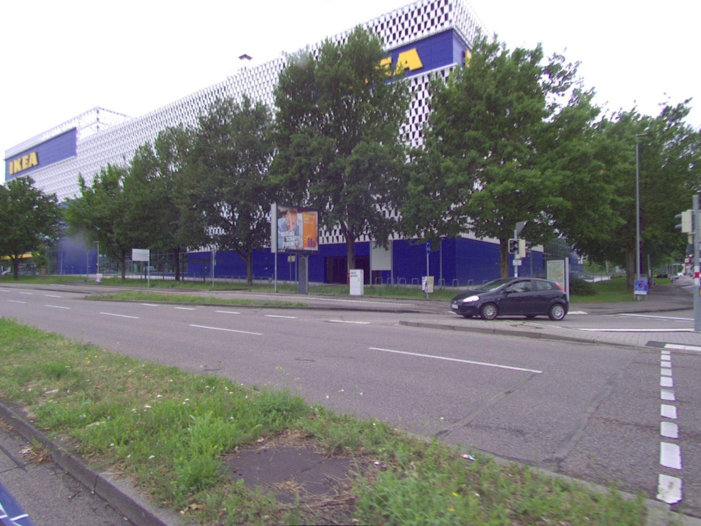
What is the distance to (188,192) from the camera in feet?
127

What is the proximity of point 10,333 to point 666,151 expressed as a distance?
38.6 m

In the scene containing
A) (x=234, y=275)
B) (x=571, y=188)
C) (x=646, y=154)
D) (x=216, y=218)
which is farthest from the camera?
(x=234, y=275)

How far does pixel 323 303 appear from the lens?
2078 centimetres

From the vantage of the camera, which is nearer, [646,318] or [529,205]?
[646,318]

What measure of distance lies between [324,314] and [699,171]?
25622 mm

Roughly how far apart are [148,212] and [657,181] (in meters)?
49.5

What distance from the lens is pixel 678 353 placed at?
7.61m

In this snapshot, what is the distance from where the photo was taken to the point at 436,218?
31.2 meters

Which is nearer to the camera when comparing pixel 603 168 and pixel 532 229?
pixel 603 168

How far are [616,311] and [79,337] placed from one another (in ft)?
66.1

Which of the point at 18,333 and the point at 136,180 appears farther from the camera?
the point at 136,180

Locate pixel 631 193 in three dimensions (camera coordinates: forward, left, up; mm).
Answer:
(30838, -19224, 4614)

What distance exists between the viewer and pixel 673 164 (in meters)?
29.4

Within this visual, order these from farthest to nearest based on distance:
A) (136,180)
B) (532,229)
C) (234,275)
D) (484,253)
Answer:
(234,275), (484,253), (136,180), (532,229)

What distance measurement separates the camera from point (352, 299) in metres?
23.5

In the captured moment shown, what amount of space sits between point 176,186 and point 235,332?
107ft

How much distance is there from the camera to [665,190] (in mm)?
30114

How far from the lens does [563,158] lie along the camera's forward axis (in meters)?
22.9

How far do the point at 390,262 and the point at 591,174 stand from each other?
18.9 meters

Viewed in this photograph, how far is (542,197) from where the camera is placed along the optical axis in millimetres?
22615

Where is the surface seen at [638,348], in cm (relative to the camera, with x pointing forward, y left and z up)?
(822, -523, -151)

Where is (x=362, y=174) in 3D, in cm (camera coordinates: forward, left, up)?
(2771, -76, 544)
